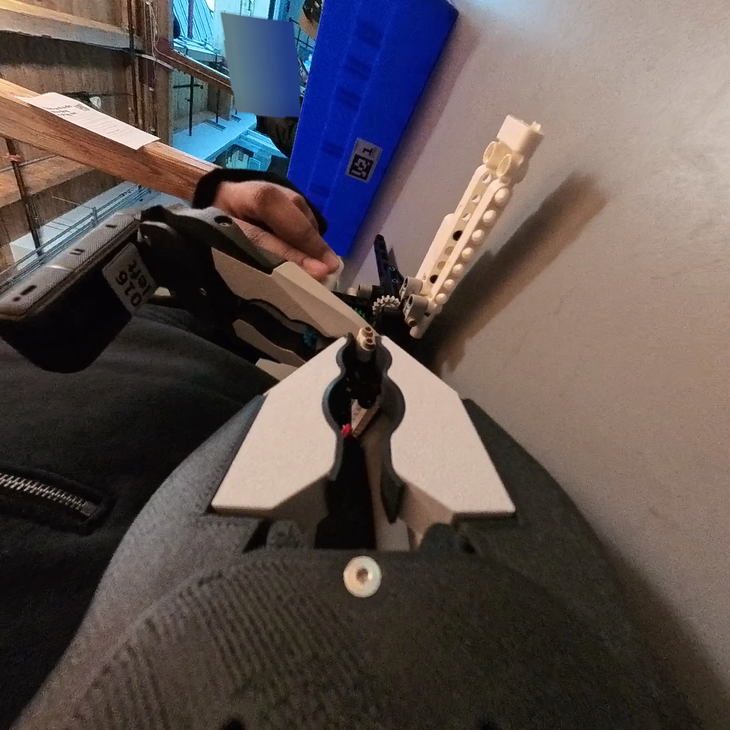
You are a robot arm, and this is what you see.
| depth of point (402,674) | 4.0 centimetres |
| depth of point (132,75) | 406.9 centimetres |
| depth at point (283,303) | 16.4 centimetres |
| shallower of point (32,121) and point (166,314) | point (166,314) |
| point (197,496) vs point (48,9) closest | point (197,496) |
